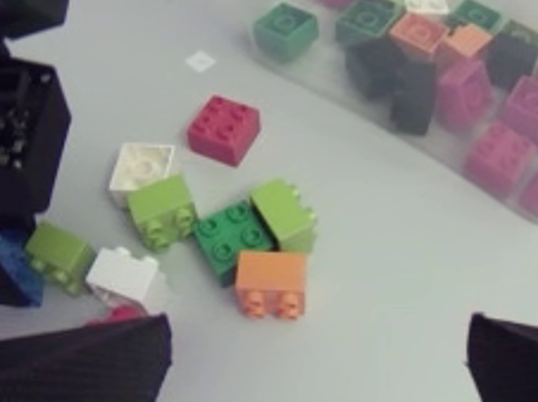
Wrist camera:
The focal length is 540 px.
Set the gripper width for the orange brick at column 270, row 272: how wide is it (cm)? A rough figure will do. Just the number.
3
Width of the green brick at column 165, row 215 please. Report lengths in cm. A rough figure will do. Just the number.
3
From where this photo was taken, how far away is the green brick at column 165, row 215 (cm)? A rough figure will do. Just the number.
26
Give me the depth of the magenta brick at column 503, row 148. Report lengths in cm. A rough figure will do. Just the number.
27
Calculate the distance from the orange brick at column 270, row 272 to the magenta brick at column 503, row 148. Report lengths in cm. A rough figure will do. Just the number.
13
